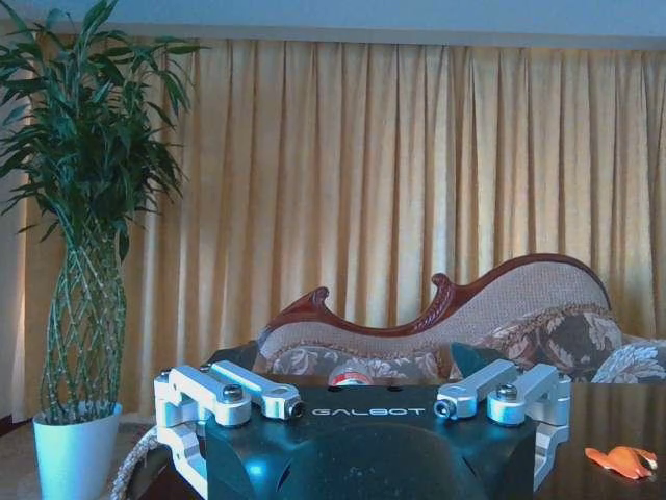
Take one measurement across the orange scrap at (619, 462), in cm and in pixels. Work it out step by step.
True span ≈ 3.3 cm
Edge pixels: (617, 474), (623, 445)
Apparent span = √((623 − 617)² + (474 − 445)²) = 30 px
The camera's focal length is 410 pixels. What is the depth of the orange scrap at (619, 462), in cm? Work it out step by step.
Distance = focal length × true span / apparent span = 410 × 3.3 / 30 = 45.1 cm
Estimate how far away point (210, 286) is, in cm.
246.2
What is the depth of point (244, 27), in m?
2.308
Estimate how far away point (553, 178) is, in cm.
250.4
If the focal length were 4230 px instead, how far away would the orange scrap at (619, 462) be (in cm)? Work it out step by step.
Distance = focal length × true span / apparent span = 4230 × 3.3 / 30 = 465.3 cm
